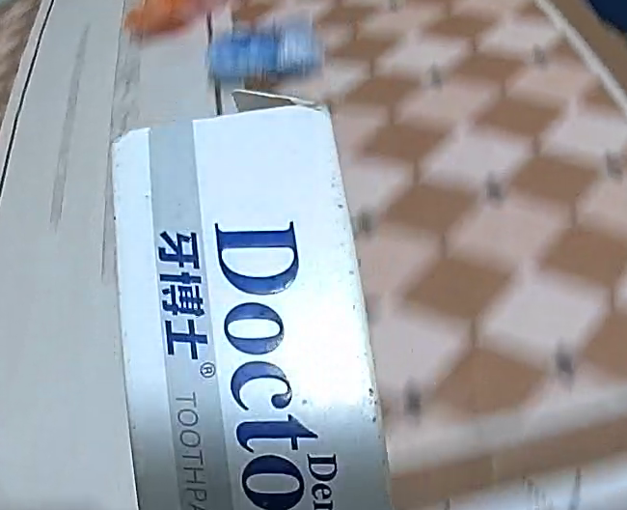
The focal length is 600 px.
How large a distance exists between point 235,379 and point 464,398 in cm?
21.2

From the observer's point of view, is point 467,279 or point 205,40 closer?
point 467,279

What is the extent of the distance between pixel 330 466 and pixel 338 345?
0.022m

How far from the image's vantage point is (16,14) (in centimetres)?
77.8

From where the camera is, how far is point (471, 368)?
0.296 metres

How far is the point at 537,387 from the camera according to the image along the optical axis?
0.281 m

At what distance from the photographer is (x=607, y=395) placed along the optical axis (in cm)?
26.9

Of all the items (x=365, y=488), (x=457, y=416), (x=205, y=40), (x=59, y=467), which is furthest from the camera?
(x=205, y=40)

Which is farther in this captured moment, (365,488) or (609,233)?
(609,233)

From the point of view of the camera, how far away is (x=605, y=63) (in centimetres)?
40.4

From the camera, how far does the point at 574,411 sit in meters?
0.269

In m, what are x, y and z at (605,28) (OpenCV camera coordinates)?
(0.235, -0.202, 0.428)

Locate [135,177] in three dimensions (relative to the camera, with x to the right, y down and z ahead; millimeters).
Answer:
(-34, -16, 112)

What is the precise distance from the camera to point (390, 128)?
0.408 m

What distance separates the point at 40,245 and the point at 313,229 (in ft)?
1.286

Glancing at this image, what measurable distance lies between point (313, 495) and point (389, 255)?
0.259m

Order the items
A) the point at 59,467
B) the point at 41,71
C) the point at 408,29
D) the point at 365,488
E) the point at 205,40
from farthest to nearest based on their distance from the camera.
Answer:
the point at 41,71, the point at 205,40, the point at 408,29, the point at 59,467, the point at 365,488

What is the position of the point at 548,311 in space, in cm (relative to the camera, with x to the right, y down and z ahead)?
(12.6, 2.5, 30.3)

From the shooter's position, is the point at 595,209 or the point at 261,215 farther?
the point at 595,209

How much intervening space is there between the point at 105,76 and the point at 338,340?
0.536 m

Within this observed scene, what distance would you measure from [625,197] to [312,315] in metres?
0.300

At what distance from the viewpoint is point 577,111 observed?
0.380 metres

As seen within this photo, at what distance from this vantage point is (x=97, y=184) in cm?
46.1
